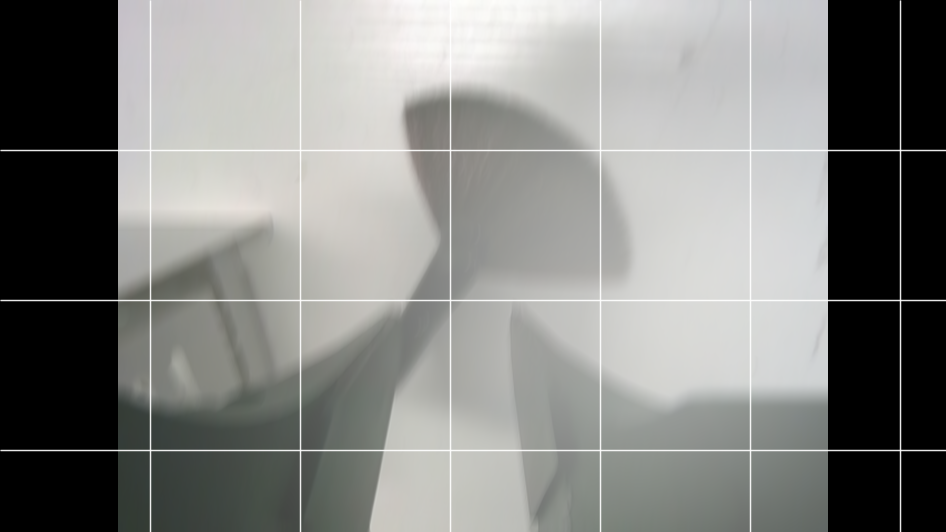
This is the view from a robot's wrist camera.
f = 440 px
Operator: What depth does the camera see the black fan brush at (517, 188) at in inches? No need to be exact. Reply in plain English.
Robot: From the lens, the black fan brush at (517, 188) is about 5 in away.
